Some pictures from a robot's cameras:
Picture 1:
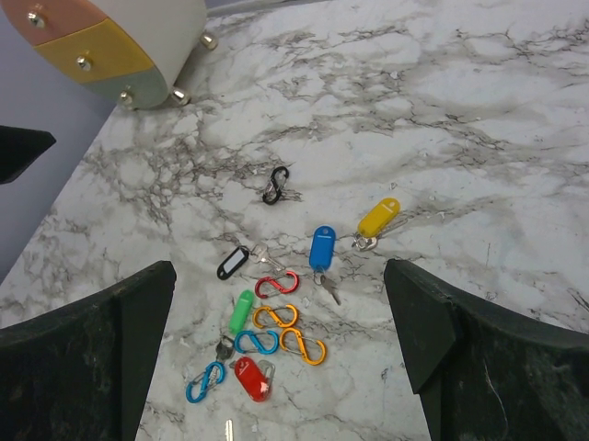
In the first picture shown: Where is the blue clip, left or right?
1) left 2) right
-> 1)
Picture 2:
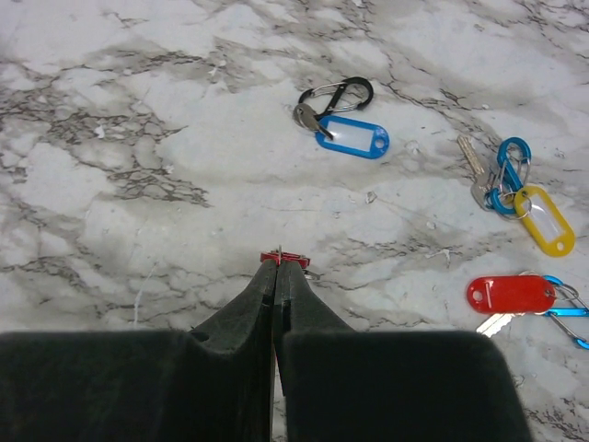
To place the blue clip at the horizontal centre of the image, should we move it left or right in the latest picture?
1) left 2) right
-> 1)
